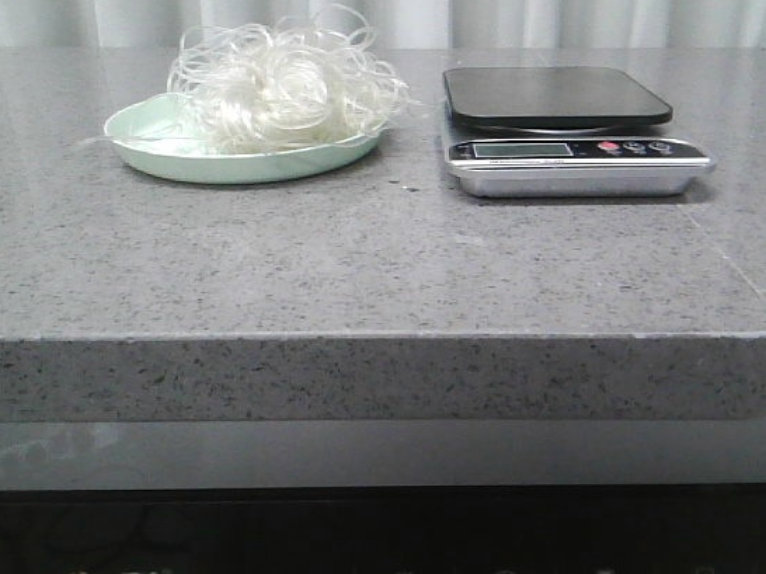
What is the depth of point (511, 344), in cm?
25.8
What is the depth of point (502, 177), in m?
0.36
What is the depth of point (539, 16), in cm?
83.1
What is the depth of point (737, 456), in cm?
30.4
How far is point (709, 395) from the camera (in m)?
0.27
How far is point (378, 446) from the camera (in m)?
0.30
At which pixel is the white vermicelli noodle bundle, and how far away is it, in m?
(314, 79), 0.396 m
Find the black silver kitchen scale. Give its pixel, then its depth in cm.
(515, 132), 42.0 cm
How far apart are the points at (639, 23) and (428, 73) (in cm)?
26.3
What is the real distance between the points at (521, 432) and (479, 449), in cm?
2.0
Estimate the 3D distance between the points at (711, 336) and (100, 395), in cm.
23.5
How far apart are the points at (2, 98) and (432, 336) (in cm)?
95.4
